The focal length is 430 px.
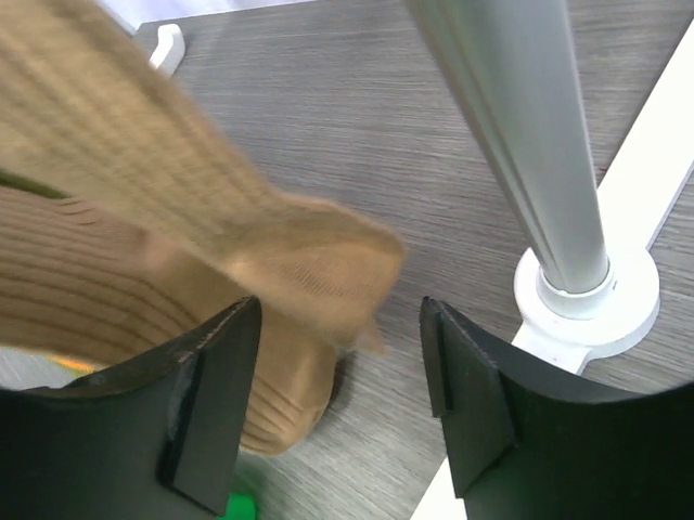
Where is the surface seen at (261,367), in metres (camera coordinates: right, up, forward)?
(-0.041, -0.051, 0.200)

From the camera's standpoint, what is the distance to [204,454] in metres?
0.095

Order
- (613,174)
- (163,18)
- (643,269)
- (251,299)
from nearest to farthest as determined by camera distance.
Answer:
1. (251,299)
2. (643,269)
3. (613,174)
4. (163,18)

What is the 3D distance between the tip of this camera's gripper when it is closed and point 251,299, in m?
0.031

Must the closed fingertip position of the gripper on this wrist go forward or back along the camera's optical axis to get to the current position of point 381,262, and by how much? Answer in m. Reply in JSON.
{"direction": "back", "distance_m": 0.033}

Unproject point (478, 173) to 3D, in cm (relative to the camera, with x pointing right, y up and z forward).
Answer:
(7.9, 5.2, 25.7)

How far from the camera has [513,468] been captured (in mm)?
73

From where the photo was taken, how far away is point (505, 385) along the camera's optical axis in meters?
0.077

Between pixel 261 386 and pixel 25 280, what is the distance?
10.9cm

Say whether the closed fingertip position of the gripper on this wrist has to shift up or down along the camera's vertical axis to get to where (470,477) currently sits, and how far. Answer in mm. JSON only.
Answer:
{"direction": "down", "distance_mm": 33}

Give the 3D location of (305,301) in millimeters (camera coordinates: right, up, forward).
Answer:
(-12, -12, 117)

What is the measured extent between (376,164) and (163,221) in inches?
8.82

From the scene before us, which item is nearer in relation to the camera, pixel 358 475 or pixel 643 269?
pixel 643 269

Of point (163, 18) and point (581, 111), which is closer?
point (581, 111)

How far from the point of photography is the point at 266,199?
9.0 centimetres

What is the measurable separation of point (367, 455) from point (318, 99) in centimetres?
27.7

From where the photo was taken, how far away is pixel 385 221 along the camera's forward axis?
27.9 cm

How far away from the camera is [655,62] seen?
0.747 feet

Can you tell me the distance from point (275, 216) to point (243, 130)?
32.8cm

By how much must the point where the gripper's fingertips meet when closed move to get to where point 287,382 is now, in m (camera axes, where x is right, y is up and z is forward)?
(-0.028, -0.044, 0.064)

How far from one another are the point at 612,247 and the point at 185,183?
6.57 inches

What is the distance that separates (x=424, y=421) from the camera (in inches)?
8.71

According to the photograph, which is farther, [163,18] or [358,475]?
[163,18]

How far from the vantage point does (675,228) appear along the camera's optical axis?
0.196 meters

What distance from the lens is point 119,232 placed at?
6.31 inches

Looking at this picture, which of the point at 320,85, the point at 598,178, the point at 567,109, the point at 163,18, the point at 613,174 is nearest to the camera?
the point at 567,109

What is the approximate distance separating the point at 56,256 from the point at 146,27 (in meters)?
0.617
